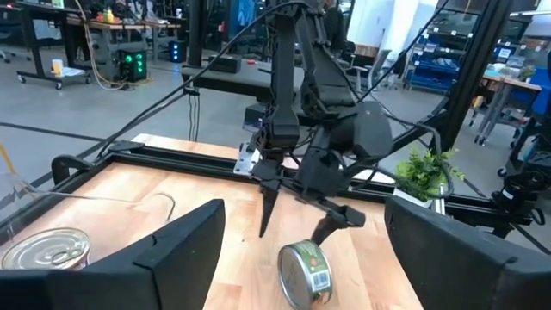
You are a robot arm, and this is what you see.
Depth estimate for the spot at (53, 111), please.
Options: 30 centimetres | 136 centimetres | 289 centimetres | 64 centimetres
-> 289 centimetres
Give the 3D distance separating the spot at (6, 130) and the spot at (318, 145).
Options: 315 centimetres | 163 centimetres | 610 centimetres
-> 315 centimetres
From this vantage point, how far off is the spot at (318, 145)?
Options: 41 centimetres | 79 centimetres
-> 41 centimetres
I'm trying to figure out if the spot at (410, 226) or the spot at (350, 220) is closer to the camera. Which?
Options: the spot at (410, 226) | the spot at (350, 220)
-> the spot at (410, 226)
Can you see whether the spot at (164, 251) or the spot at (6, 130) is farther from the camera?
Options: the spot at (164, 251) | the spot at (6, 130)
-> the spot at (6, 130)
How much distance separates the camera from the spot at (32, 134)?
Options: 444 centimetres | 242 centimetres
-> 242 centimetres
